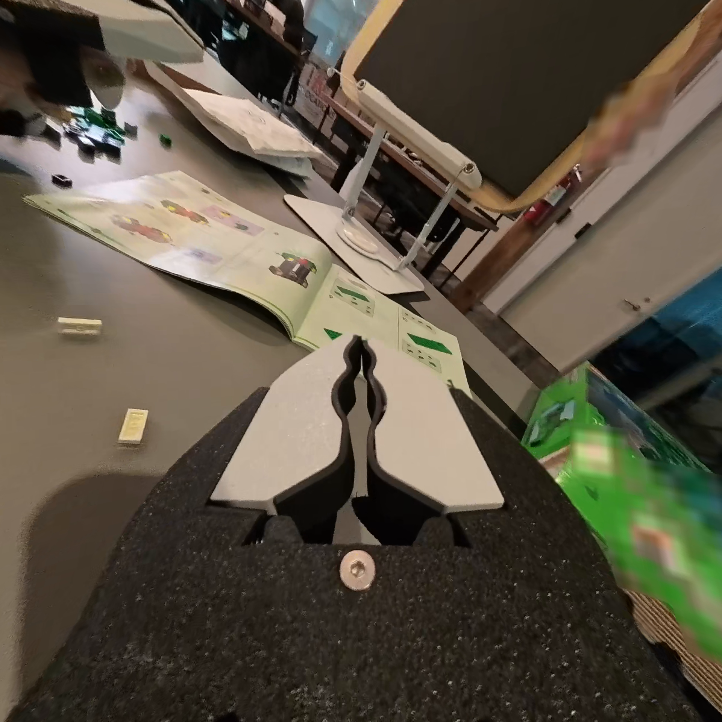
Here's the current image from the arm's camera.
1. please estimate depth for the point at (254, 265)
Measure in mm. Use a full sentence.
Seen from the camera, the point at (254, 265) lies at a depth of 260 mm.
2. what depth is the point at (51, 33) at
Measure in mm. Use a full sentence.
The distance between the lens and the point at (51, 33) is 152 mm.
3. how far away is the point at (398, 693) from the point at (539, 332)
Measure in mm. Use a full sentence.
The 3D distance between the point at (539, 332) and the point at (398, 693) comes to 3954 mm.
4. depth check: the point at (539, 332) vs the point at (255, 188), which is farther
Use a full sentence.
In this photo, of the point at (539, 332) and the point at (255, 188), the more distant one is the point at (539, 332).
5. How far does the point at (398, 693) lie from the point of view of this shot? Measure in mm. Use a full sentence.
In camera coordinates, the point at (398, 693) has a depth of 38 mm.
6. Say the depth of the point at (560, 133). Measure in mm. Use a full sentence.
In camera coordinates, the point at (560, 133) has a depth of 314 mm.
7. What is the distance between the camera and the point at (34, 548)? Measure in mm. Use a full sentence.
From the lens, the point at (34, 548) is about 101 mm away.
